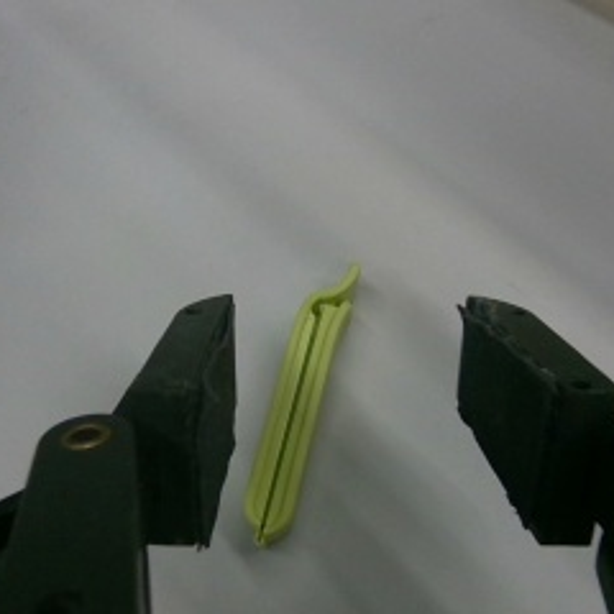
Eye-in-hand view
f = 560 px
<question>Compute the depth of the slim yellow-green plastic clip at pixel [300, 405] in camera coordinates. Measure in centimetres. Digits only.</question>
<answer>12.1</answer>
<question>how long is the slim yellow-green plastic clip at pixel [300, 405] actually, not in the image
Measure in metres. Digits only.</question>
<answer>0.062</answer>
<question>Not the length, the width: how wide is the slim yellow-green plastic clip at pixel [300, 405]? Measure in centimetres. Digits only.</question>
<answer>1.0</answer>
